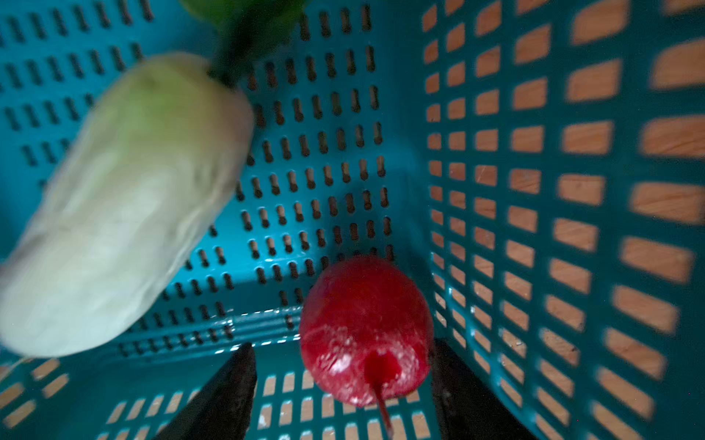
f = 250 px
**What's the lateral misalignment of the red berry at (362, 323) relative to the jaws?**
Right by 0.8 cm.

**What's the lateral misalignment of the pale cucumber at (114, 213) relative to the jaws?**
Left by 7.2 cm.

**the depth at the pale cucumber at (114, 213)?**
7.9 cm.

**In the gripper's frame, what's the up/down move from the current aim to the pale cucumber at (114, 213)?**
Up by 5.2 cm.

